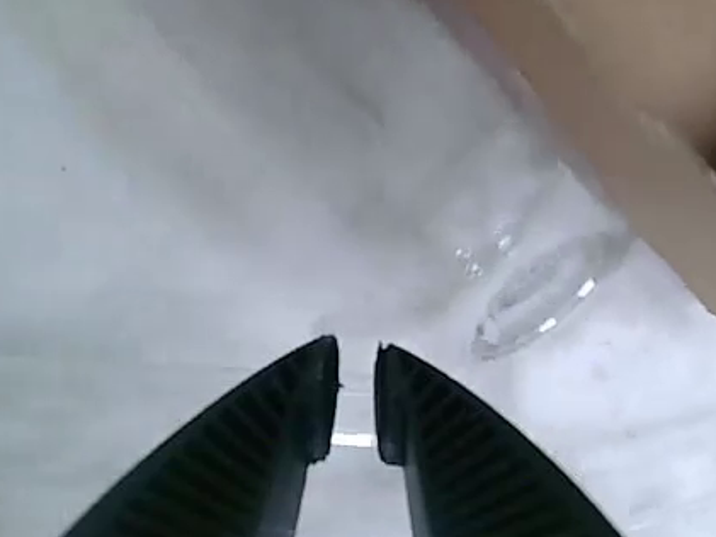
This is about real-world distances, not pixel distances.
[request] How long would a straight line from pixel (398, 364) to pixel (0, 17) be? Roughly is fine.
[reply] 10 centimetres
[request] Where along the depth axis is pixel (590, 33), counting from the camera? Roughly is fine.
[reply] 15 centimetres
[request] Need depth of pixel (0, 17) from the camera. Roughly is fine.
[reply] 14 centimetres
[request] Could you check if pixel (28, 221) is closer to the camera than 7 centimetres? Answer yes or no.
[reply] no
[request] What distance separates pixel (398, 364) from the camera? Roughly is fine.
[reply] 13 centimetres
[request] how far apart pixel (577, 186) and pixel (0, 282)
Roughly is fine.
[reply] 11 centimetres
